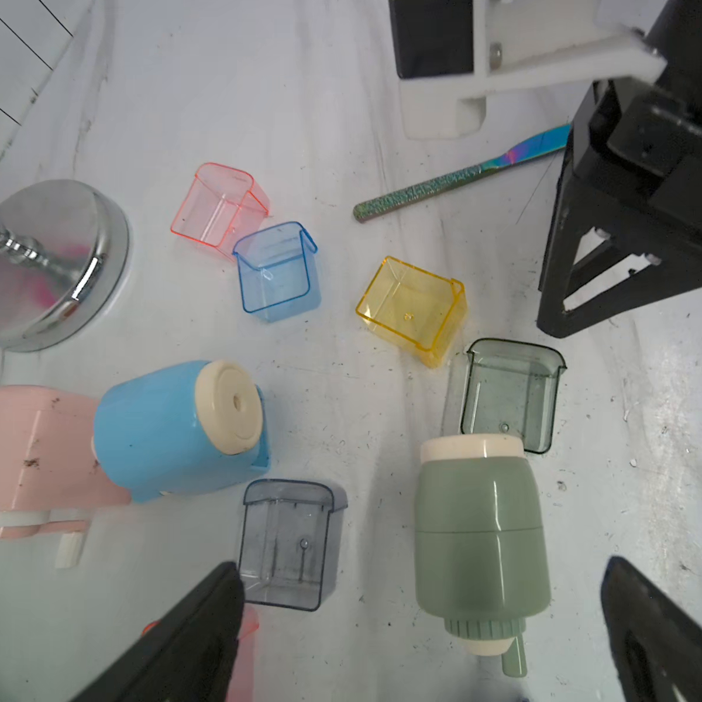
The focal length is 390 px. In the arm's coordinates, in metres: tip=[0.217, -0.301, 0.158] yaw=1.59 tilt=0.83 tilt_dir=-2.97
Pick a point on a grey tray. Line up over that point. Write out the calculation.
Grey tray: pixel (290, 540)
Going straight down, the gripper lands at: (434, 548)
Gap right in the picture ≈ -0.097 m
Gap up in the picture ≈ -0.003 m
Picture right, in the arm's axes = (cos(yaw), sin(yaw)) = (cos(1.59), sin(1.59)) = (-0.019, 1.000)
Picture up, in the arm's axes = (-sin(yaw), cos(yaw)) = (-1.000, -0.019)
Move = gap right · picture right + gap up · picture up = -0.097 · (-0.019, 1.000) + (-0.003) · (-1.000, -0.019) = (0.005, -0.097) m
Target = tip + move = (0.217, -0.301) + (0.005, -0.097) = (0.222, -0.398) m
Distance to move = √(0.005² + (-0.097)²) = 0.097 m
Lined up before the move (within 0.02 m)? 0.097 ≥ 0.02, so no
